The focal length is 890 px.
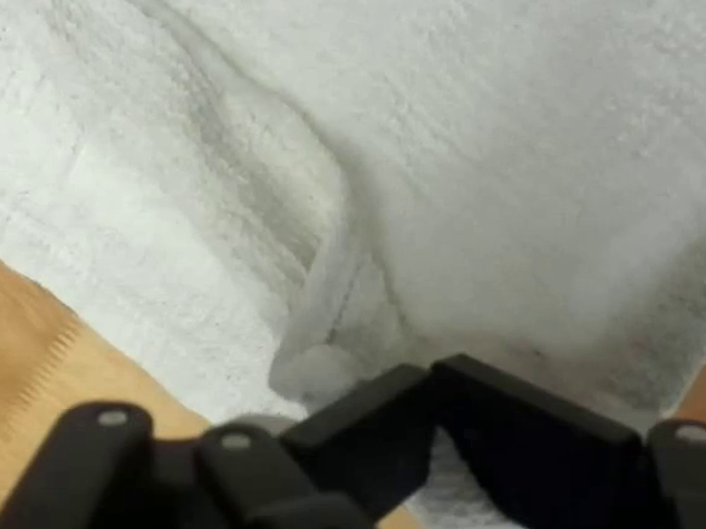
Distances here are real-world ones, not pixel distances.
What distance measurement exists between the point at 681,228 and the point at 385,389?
12.6cm

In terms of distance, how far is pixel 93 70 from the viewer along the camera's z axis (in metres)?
0.25

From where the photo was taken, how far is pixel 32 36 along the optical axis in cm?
24.8

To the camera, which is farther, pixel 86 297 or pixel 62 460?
pixel 86 297

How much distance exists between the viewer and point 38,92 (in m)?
0.26

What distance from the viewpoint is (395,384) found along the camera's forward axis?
0.14 meters

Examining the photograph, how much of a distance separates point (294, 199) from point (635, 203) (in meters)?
0.09

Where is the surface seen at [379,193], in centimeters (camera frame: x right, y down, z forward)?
(0.7, -2.0, 25.0)

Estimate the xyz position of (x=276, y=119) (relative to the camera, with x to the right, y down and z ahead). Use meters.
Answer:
(-0.022, -0.041, 0.247)

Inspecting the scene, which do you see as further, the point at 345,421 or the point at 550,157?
the point at 550,157

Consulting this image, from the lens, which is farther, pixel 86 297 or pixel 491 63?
pixel 86 297

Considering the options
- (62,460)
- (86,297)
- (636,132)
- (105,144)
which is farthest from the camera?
(86,297)

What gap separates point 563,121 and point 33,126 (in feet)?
0.50

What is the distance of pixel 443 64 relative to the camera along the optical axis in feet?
0.78

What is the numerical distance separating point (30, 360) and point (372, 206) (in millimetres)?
129

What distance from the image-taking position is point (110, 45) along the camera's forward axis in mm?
243

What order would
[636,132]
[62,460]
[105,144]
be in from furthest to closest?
[105,144] > [636,132] > [62,460]

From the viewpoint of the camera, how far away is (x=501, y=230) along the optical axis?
24.7 cm

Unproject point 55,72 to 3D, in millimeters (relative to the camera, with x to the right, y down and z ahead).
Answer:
(-86, -56, 251)

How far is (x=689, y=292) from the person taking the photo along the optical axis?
24.2cm

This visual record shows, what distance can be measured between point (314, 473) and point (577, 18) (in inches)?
5.90

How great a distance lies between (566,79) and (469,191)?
38mm

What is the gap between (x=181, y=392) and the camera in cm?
28.4
